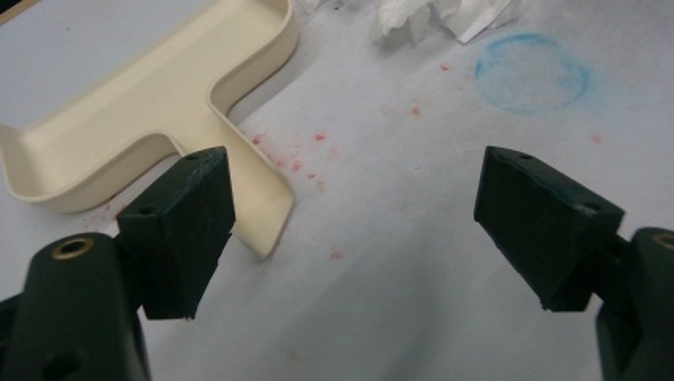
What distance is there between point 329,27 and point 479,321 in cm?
16.9

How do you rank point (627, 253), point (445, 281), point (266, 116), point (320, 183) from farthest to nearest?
point (266, 116) > point (320, 183) > point (445, 281) > point (627, 253)

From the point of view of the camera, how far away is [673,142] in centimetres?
12.3

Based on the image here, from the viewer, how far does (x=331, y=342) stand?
0.116m

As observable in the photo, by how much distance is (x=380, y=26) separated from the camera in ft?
0.596

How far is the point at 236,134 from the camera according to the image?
0.503 feet

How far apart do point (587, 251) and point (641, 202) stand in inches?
2.77

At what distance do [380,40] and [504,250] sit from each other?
134 mm

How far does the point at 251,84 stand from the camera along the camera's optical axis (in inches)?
7.15

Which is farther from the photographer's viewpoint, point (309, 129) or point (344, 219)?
point (309, 129)

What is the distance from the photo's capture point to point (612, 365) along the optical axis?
62 millimetres

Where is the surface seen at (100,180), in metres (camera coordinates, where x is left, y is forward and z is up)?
(0.109, 0.159, 0.005)

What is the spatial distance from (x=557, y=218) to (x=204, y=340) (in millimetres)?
119

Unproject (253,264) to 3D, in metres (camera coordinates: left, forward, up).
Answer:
(0.032, 0.136, -0.029)

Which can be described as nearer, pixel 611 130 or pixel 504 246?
pixel 504 246

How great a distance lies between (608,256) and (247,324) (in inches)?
4.30

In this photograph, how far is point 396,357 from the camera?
109mm

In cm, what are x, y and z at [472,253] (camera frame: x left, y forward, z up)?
(-4.8, 12.0, -2.2)

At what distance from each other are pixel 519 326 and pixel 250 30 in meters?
0.207

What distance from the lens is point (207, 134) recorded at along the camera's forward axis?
17.6 centimetres

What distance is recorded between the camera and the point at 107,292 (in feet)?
0.187

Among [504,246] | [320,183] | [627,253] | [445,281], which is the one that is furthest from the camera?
[320,183]

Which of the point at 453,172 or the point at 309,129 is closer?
the point at 453,172
